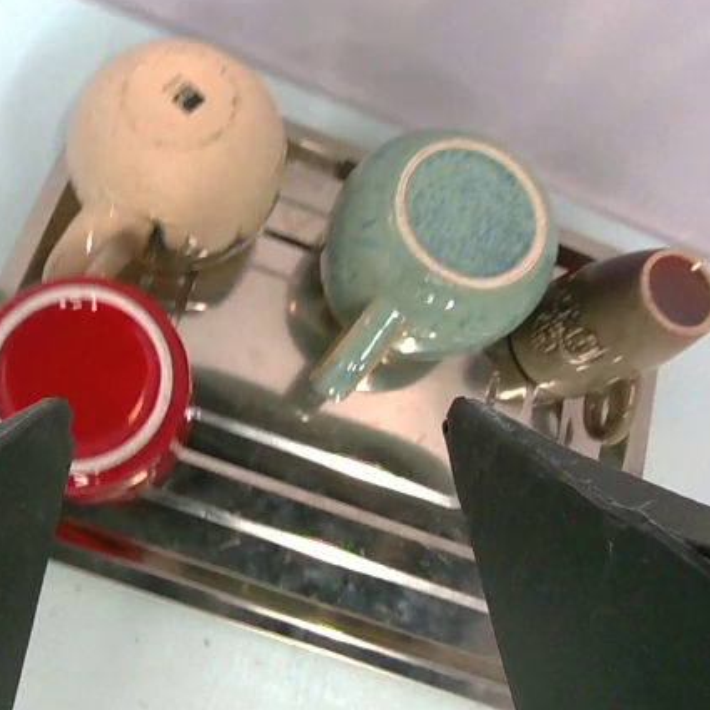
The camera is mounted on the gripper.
Question: narrower than 2 inches, the cream mug at (176, 141)? Reply YES or NO.
Answer: NO

Question: To pick up the teal mug at (440, 254), how wide is it across? A rough figure will do.
Answer: I'd estimate 4 inches.

Question: Camera distance of the red mug at (86, 341)? A rough figure will do.
Answer: Somewhere near 10 inches.

Question: how far between the cream mug at (176, 141) and the teal mug at (440, 254)
A rough figure will do.
Answer: Somewhere around 5 inches.

Question: From the small brown mug at (613, 319), how far is the red mug at (86, 341)? A rough figure will do.
Answer: I get 9 inches.

